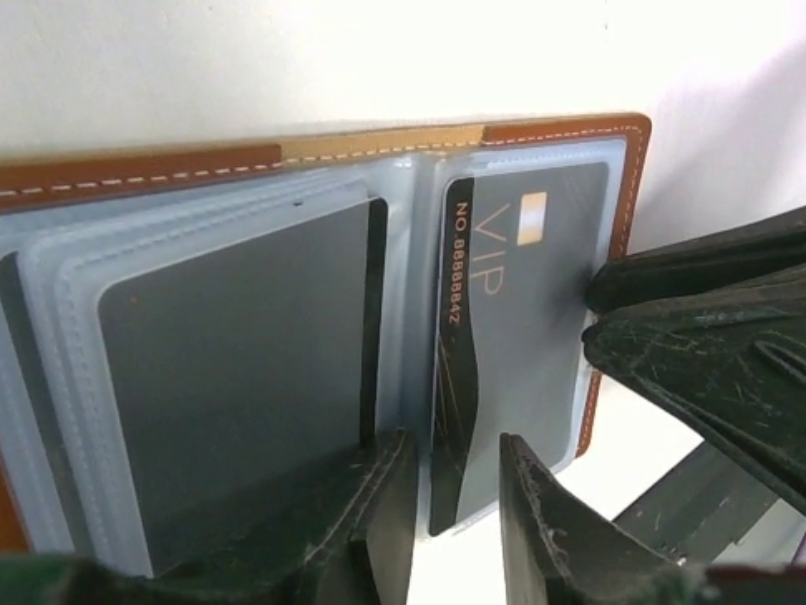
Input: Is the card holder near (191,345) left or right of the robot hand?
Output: Pretty sure it's left.
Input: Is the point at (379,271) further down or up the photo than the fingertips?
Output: In the photo, the point at (379,271) appears further up.
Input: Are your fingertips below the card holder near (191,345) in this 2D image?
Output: Yep.
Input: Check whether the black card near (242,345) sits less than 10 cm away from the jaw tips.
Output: Yep
